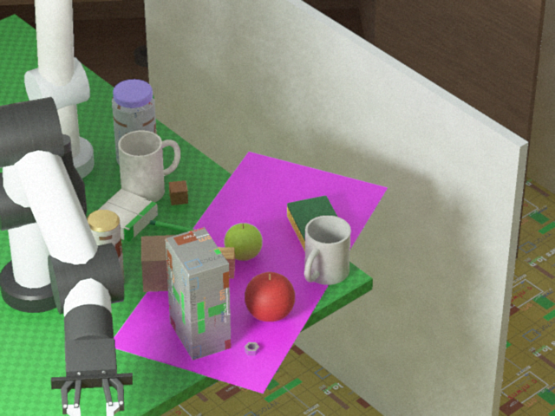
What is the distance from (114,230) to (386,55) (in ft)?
2.177

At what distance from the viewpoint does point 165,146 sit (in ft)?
9.785

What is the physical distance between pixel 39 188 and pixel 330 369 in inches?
52.43

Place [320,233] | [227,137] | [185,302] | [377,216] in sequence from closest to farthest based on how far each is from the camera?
[185,302] < [320,233] < [377,216] < [227,137]

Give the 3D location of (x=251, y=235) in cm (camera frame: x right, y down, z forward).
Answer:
(-4.2, 4.4, 284.7)

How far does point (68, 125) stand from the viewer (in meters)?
2.988

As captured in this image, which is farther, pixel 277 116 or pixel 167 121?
pixel 167 121

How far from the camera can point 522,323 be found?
12.632 feet

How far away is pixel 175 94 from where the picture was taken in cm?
374.7

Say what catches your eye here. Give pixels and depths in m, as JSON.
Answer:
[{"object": "mug", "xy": [327, 250], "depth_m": 2.788}, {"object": "cube", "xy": [178, 192], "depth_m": 2.977}]

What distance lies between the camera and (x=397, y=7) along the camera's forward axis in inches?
153.98

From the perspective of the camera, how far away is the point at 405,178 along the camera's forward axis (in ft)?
10.581

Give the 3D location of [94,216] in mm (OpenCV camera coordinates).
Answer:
(-284, 13, 2761)

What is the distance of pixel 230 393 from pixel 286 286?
3.267 feet

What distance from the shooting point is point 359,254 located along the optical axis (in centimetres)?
345.2

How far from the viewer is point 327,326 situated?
3.663 metres

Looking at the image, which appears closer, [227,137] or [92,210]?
[92,210]

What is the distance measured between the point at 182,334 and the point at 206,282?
137 millimetres
